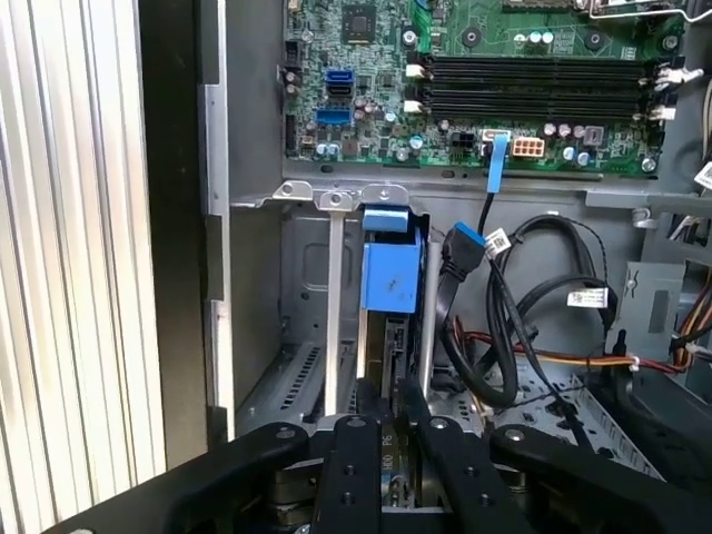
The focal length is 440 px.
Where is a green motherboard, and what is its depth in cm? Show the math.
Position in the image: (396, 82)
Opposite edges: (285, 89), (652, 89)
Size in pixels = 652 - 285 = 367 px
Physical size ~ 22.9 cm
Distance = focal length * physical size / size in pixels = 440 * 22.9 / 367 = 27.5 cm
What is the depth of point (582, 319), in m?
0.320
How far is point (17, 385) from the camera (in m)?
0.393
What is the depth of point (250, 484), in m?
0.097
